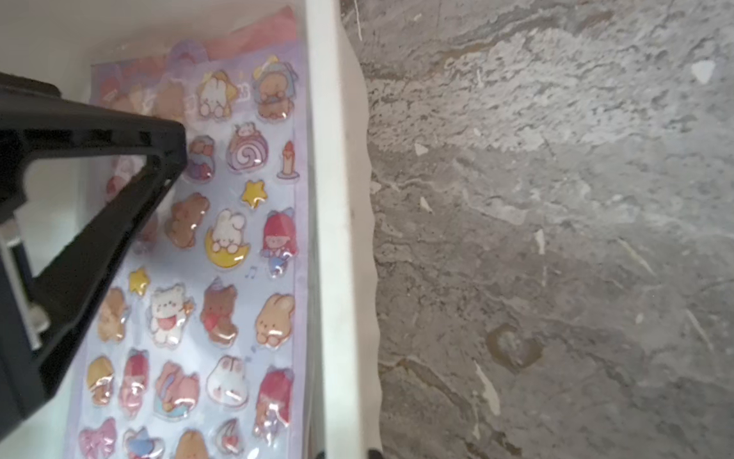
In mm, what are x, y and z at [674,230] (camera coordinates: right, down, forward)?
(81, 0, 116)

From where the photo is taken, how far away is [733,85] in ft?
0.384

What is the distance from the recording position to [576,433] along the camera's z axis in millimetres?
116

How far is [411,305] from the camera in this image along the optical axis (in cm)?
13.5

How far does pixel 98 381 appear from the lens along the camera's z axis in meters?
0.151

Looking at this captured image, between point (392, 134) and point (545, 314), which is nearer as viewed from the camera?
point (545, 314)

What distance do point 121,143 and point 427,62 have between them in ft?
0.321

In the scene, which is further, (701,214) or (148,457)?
(148,457)

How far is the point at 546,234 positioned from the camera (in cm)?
12.6

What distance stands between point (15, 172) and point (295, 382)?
0.087 metres

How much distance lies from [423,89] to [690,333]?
0.099 meters

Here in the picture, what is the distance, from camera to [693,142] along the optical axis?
0.387 feet

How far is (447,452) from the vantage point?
12.5 cm

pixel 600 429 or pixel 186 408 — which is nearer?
pixel 600 429

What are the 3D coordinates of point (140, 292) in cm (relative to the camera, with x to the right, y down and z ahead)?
(-8.2, 2.1, 15.3)

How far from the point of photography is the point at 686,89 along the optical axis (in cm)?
12.0

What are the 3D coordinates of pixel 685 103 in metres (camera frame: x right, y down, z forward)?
(0.086, -0.032, 0.120)

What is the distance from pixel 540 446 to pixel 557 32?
113 mm

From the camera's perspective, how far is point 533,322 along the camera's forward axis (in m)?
0.124

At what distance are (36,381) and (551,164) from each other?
0.147 metres

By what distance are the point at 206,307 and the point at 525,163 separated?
0.361 ft
